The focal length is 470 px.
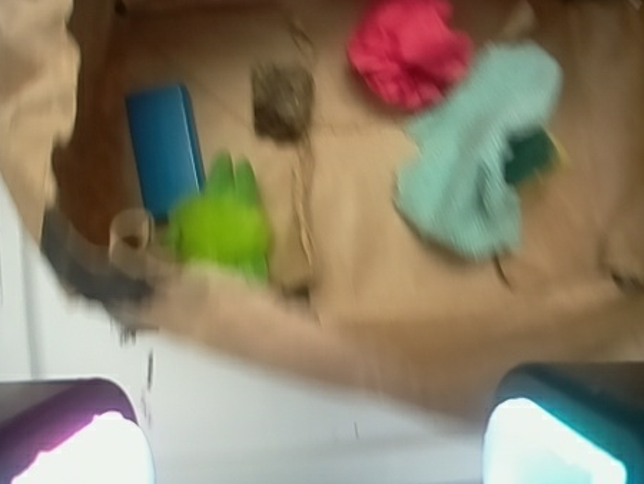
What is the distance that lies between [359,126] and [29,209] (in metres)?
0.163

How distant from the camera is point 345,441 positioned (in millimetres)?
245

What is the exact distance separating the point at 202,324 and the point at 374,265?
136 mm

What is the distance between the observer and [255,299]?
4.35 inches

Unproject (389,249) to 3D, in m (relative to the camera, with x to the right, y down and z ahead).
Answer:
(0.034, 0.004, 0.239)

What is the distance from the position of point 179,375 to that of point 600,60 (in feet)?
0.926

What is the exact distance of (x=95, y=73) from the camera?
201 mm

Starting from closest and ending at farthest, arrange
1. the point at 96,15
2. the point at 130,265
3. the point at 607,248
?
1. the point at 130,265
2. the point at 96,15
3. the point at 607,248

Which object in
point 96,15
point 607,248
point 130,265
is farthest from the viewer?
point 607,248

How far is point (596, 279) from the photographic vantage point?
0.250 metres

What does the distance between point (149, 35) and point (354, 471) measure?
245 millimetres

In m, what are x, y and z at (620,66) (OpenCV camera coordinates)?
(0.158, -0.093, 0.245)

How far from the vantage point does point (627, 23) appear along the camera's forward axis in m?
0.237

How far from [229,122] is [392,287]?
0.115 metres

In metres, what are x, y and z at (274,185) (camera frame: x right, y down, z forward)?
(-0.023, -0.028, 0.232)

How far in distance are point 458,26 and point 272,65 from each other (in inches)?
3.99

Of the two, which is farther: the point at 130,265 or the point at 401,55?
the point at 401,55

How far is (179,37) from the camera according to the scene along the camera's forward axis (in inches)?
9.03

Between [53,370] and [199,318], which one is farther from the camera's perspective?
[53,370]

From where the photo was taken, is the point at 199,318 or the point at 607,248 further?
the point at 607,248

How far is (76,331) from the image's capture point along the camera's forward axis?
24.7cm

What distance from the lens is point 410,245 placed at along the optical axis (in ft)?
0.787

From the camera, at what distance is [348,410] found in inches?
9.71
